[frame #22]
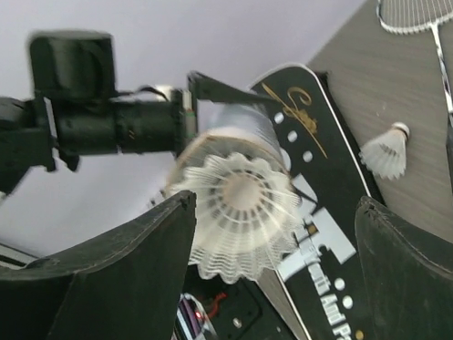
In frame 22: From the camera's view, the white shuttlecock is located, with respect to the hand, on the right.
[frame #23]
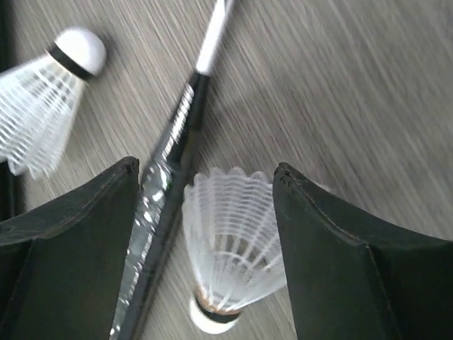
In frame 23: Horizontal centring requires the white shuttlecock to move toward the right.
